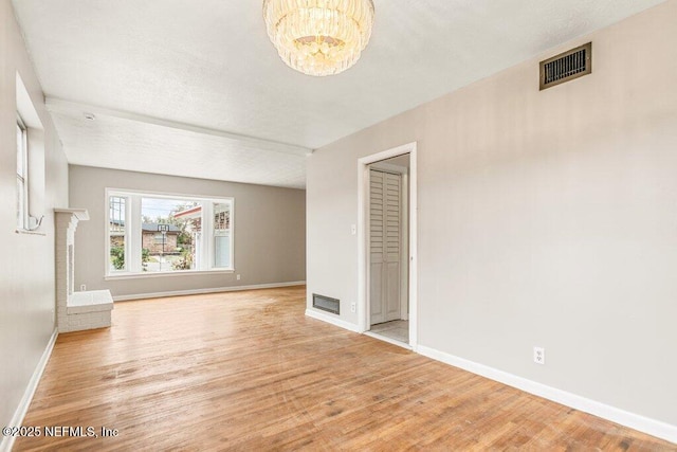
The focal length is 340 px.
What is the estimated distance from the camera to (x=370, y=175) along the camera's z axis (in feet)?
14.1

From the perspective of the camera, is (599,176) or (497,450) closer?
(497,450)

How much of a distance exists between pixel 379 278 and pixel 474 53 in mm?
2827

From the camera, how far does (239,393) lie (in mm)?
2469

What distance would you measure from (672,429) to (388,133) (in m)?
3.13

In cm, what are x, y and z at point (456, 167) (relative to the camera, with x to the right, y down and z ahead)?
(105, -52, 303)

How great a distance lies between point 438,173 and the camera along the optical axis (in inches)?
126

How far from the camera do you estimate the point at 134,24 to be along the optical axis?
2.11 meters

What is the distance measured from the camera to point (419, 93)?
122 inches

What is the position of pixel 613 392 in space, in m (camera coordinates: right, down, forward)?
(1.69, 1.02, 2.09)

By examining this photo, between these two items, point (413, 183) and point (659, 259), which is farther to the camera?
point (413, 183)

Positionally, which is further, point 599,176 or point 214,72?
point 214,72

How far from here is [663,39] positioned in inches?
75.7

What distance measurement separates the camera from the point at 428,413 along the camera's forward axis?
2182mm

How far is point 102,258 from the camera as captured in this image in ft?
20.1

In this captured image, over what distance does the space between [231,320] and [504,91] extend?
420cm

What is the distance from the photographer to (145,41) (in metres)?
2.28

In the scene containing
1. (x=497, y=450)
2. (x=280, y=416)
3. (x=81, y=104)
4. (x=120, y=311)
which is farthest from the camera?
(x=120, y=311)

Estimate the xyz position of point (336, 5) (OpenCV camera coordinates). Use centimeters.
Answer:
(-1, -90, 139)

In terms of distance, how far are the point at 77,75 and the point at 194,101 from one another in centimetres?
89

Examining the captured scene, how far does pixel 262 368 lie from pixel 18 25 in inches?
115

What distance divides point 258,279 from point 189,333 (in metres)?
3.88

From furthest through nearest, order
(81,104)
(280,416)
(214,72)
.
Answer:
(81,104)
(214,72)
(280,416)
